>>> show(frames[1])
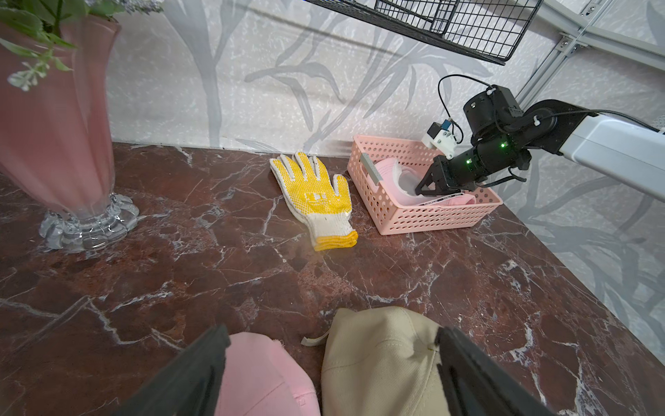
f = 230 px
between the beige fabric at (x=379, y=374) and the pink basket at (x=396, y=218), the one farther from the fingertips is the pink basket.
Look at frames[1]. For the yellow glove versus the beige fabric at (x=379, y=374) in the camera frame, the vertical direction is up.
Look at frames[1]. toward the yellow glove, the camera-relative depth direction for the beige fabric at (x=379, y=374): farther
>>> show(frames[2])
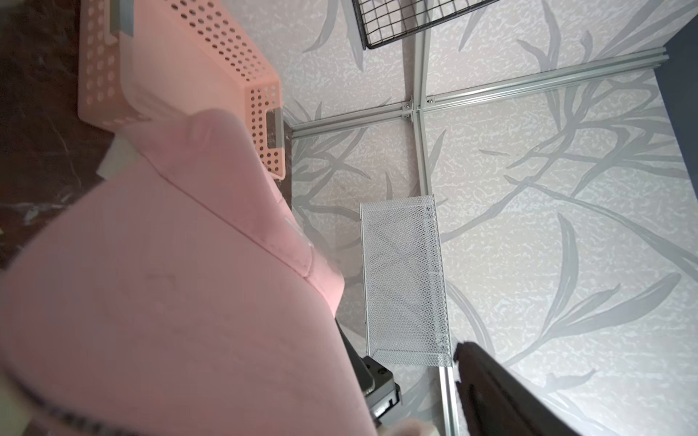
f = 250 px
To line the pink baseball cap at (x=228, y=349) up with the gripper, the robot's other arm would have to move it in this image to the right.
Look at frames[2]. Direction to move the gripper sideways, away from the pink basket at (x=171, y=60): right.
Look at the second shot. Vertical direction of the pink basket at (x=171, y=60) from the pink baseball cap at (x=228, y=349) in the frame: up
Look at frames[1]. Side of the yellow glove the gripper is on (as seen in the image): right
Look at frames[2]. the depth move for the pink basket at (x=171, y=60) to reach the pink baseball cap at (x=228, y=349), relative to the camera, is closer
